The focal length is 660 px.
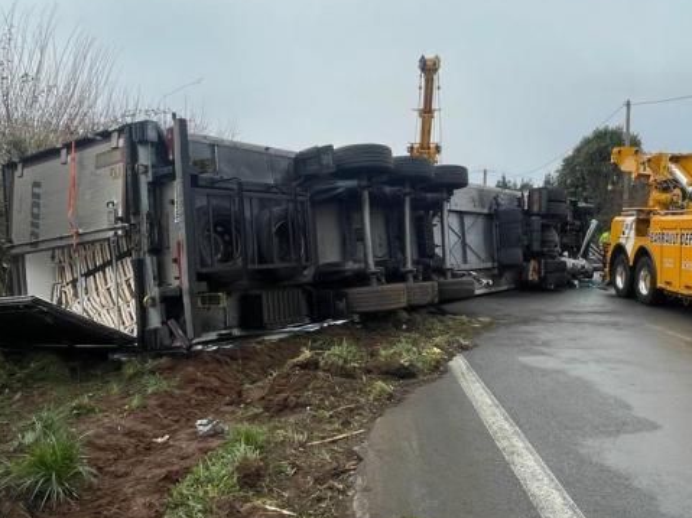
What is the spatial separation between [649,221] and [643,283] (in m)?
1.28

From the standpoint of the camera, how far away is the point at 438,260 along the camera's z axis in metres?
10.9

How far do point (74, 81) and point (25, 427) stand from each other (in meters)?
8.44

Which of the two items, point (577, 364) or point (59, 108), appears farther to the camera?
point (59, 108)

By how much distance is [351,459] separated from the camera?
4.43m

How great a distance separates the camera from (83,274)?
25.6ft

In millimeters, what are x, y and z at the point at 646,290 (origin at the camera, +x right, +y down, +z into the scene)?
(6039, 644, 12906)

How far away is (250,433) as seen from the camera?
4562mm

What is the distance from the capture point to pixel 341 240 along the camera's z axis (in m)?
9.35

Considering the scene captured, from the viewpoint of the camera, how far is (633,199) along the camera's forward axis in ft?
97.8

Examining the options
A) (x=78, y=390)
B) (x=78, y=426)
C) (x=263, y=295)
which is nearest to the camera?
(x=78, y=426)

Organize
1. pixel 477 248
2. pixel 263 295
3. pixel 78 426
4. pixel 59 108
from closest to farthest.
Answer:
pixel 78 426 < pixel 263 295 < pixel 59 108 < pixel 477 248

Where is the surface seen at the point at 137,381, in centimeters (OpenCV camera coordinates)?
(-196, 116, 650)

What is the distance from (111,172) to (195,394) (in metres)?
2.67

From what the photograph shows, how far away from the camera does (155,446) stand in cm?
473

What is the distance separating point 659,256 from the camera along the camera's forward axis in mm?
12219

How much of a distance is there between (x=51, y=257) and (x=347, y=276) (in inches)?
142

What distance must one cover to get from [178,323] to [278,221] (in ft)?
5.83

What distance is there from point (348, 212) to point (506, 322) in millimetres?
3512

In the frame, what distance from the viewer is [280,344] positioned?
310 inches

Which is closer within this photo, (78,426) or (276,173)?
(78,426)

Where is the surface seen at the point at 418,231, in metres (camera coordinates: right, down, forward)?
(1.20, -0.45, 10.85)

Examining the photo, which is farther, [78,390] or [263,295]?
[263,295]
